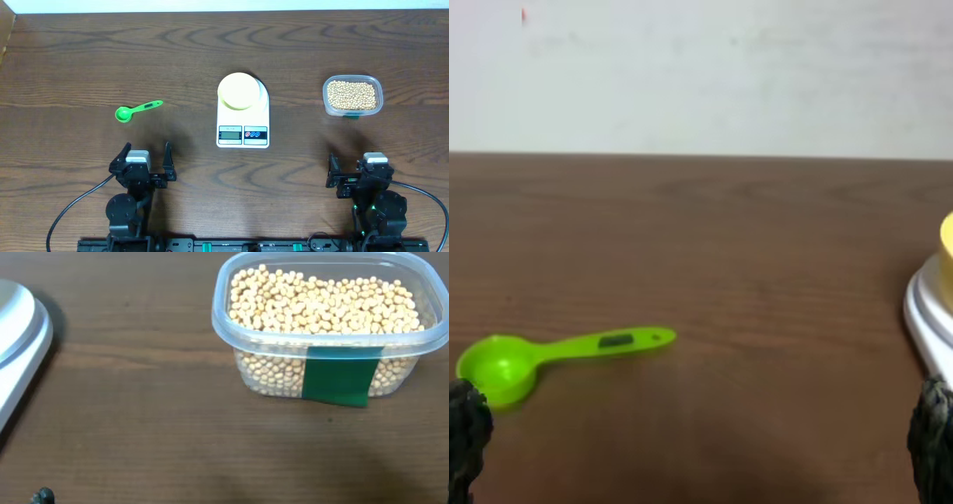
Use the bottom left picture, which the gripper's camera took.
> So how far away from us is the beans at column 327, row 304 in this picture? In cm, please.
27.2 cm
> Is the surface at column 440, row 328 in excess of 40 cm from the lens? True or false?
false
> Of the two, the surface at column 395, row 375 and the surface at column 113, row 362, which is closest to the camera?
the surface at column 395, row 375
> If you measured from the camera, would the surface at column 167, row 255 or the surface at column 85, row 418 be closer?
the surface at column 85, row 418
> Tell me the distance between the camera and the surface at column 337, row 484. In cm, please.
23.5 cm
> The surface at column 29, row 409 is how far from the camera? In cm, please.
30.2 cm
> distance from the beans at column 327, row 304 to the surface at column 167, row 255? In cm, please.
24.8 cm
